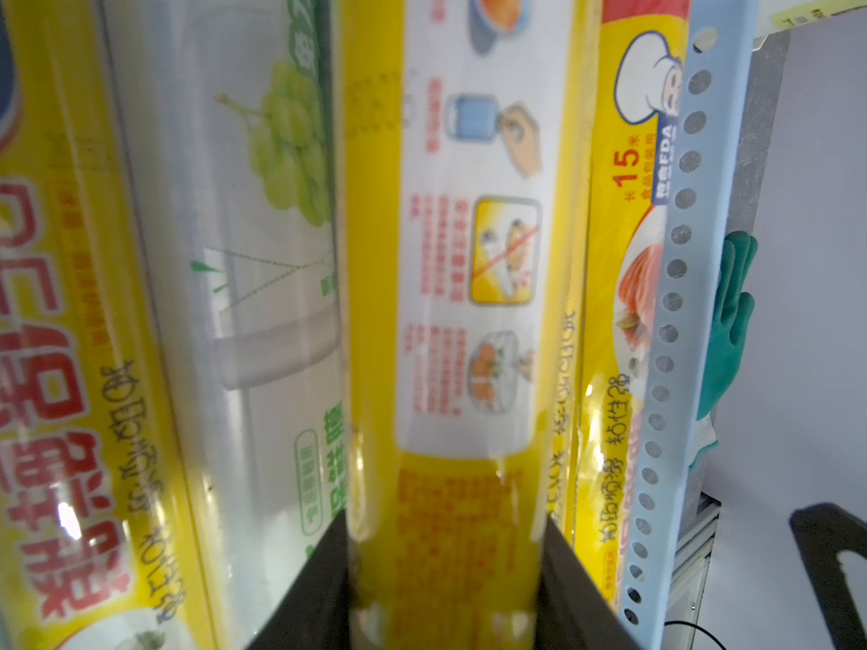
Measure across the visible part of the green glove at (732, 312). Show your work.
True size ≈ 16.2 cm
Endpoints: (719, 398), (745, 232)
Size in pixels = √((745 - 719)² + (398 - 232)²) = 168 px
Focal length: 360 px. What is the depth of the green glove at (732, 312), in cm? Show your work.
Distance from the camera = focal length × true size / size in pixels = 360 × 16.2 / 168 = 34.7 cm
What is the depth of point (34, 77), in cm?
6.7
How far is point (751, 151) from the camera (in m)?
0.380
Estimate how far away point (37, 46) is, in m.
0.066
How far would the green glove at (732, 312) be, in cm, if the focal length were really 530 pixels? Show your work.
Distance from the camera = focal length × true size / size in pixels = 530 × 16.2 / 168 = 51.1 cm
